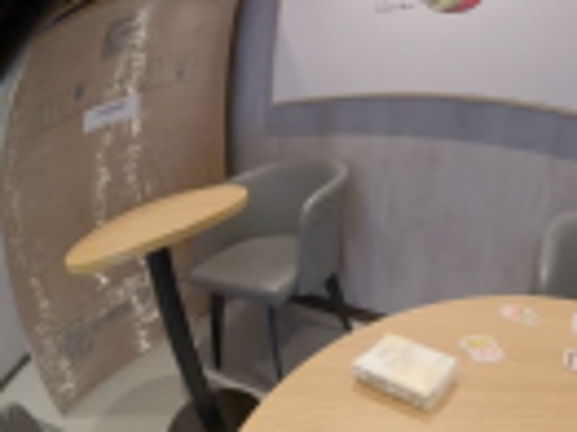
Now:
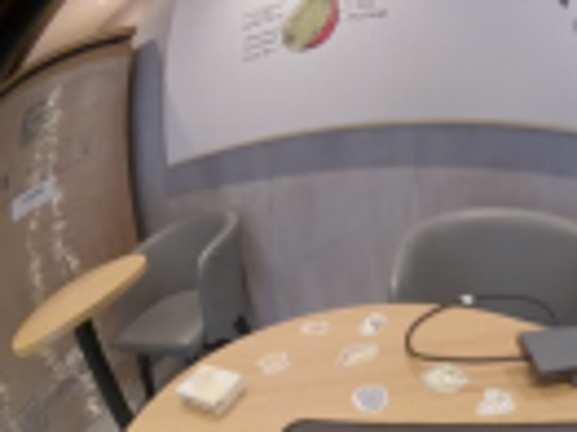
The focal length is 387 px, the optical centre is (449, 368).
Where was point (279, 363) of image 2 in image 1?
[489, 351]
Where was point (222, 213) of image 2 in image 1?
[330, 163]
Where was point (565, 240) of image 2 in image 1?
out of view
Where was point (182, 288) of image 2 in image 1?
[271, 233]
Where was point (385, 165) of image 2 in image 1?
[520, 147]
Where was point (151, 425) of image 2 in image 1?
[307, 404]
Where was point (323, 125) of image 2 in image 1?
[460, 93]
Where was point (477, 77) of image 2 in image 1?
out of view
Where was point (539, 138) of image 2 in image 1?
out of view
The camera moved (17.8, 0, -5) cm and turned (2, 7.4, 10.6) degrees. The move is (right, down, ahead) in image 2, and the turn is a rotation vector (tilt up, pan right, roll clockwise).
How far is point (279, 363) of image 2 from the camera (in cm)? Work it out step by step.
In image 1: (489, 351)
Lens distortion: too large to triangulate
Depth by eye ≈ 39.8 cm
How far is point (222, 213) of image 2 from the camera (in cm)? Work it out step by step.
In image 1: (330, 163)
Lens distortion: too large to triangulate
Depth by eye ≈ 132.9 cm
